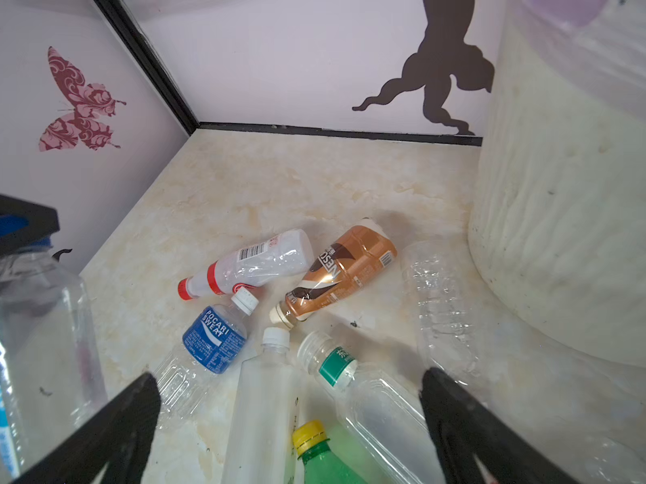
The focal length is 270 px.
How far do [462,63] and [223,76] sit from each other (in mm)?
440

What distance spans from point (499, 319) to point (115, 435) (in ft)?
1.08

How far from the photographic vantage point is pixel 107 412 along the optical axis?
69 millimetres

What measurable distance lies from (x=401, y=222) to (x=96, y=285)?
21.28 inches

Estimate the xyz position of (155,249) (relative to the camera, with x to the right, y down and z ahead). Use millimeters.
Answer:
(-313, 14, 469)

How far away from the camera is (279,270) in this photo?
33.7cm

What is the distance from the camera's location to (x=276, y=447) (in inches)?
9.54

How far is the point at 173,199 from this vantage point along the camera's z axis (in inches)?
20.93

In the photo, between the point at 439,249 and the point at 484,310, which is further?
the point at 439,249

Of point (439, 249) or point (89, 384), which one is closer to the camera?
point (89, 384)

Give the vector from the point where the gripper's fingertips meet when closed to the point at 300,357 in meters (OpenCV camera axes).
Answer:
(-0.012, 0.065, 0.189)

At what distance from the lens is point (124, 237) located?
50.8 cm

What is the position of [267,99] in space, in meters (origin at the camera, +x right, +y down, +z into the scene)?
(-0.118, -0.283, 0.551)

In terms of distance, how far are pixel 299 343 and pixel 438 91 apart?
39.7 centimetres

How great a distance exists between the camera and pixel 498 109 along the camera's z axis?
0.20m

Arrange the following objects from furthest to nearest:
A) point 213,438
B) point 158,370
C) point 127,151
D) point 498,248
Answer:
1. point 127,151
2. point 158,370
3. point 213,438
4. point 498,248

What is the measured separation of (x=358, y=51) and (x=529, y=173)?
0.34 m

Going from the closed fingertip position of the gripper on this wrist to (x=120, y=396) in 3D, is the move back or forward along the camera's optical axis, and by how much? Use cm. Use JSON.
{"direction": "back", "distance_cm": 2.1}

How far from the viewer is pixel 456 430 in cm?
8.5

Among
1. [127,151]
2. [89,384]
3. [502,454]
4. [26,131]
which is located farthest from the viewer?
[127,151]

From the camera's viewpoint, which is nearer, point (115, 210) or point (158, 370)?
point (158, 370)

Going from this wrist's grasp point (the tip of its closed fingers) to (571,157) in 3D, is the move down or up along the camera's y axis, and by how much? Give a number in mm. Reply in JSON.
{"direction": "up", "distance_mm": 87}

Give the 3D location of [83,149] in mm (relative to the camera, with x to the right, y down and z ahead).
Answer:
(-500, -180, 499)

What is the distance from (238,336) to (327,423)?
0.13 m

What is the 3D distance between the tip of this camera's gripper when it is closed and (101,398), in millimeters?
162

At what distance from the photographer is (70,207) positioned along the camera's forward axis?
1.649 feet

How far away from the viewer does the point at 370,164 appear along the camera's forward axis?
1.478 ft
